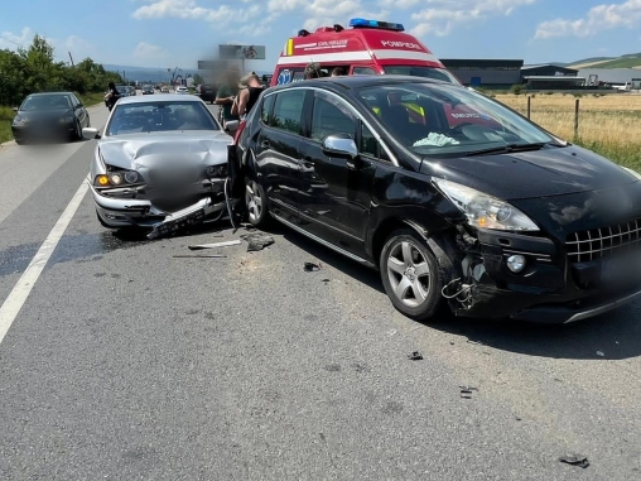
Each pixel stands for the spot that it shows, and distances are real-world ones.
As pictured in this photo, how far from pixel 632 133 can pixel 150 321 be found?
50.4ft

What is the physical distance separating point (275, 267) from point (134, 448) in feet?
9.59

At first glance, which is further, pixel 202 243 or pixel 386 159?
pixel 202 243

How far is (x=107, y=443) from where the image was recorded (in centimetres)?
294

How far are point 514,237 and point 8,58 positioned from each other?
40.1 m

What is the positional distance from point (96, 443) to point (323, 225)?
2.80m

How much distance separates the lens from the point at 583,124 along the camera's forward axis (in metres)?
19.9

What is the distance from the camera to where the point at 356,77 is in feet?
18.5

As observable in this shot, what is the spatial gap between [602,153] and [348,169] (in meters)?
10.4

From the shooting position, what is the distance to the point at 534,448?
9.33 feet

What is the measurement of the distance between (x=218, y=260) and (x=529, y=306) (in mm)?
3274

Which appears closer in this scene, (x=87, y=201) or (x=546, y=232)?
(x=546, y=232)

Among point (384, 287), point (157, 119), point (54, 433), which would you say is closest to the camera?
point (54, 433)

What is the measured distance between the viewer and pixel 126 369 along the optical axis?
12.1ft

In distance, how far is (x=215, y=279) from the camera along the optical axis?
536cm

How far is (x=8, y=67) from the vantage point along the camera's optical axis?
3415 cm

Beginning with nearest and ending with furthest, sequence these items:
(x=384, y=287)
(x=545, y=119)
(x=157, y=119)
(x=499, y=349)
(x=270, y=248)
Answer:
(x=499, y=349)
(x=384, y=287)
(x=270, y=248)
(x=157, y=119)
(x=545, y=119)

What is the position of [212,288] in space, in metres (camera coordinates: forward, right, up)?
(5.13, -0.94, -0.42)

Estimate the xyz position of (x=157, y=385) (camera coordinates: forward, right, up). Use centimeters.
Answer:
(349, -97, -86)

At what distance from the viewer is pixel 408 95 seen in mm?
5022

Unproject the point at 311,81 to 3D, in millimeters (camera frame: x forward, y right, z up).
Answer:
(5753, -93, 1558)

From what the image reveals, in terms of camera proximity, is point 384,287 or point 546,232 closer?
point 546,232

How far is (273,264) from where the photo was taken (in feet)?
18.9
